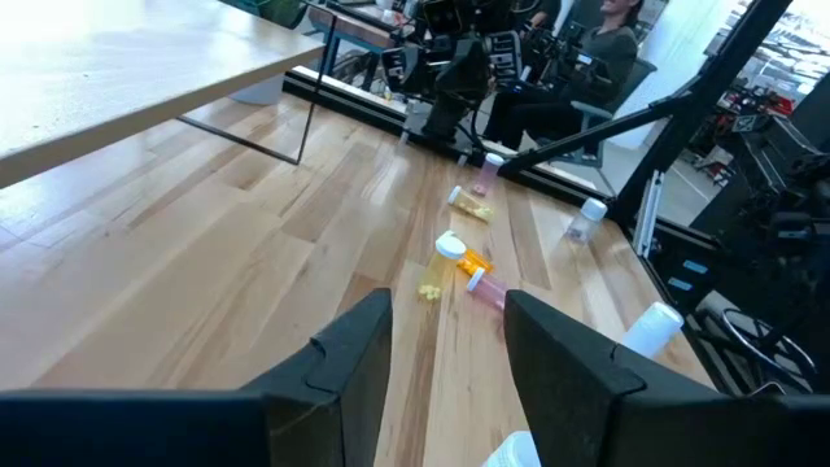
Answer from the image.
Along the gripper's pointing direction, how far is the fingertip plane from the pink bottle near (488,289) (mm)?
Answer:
292 mm
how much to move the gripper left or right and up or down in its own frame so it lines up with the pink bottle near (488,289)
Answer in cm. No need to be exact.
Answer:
right 6 cm and down 14 cm
